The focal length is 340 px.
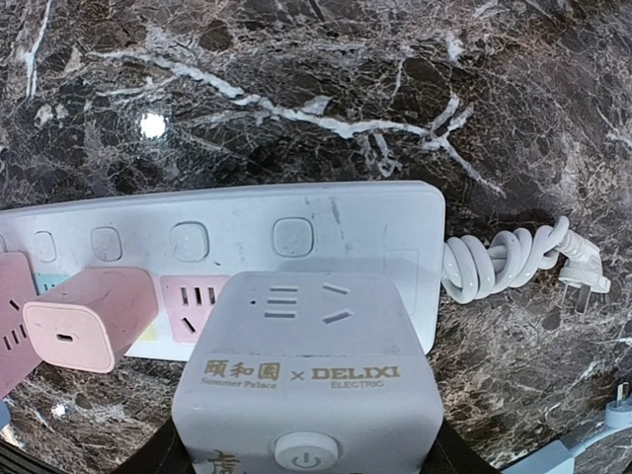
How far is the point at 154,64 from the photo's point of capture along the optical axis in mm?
141

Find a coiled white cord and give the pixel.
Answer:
[504, 262]

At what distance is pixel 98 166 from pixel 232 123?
78mm

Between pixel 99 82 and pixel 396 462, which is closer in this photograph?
pixel 396 462

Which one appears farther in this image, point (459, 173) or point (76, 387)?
point (76, 387)

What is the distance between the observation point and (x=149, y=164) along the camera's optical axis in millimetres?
153

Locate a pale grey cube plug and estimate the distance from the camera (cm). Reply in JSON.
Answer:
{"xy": [305, 364], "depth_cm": 6.7}

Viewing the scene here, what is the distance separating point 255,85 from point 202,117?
29 millimetres

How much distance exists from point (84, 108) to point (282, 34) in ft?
0.365

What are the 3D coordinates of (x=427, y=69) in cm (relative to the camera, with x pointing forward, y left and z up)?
(13.9, -5.7, 7.9)

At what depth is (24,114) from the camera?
0.477ft

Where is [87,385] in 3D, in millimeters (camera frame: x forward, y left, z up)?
(191, 156, -105)

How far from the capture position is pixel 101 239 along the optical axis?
13.1 cm

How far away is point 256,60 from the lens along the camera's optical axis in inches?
5.53

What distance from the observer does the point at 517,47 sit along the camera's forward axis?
13.3cm

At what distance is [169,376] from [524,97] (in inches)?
10.08

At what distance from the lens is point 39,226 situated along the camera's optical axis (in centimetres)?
13.0

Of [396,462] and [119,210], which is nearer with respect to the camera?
[396,462]

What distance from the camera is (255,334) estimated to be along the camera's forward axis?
77 mm
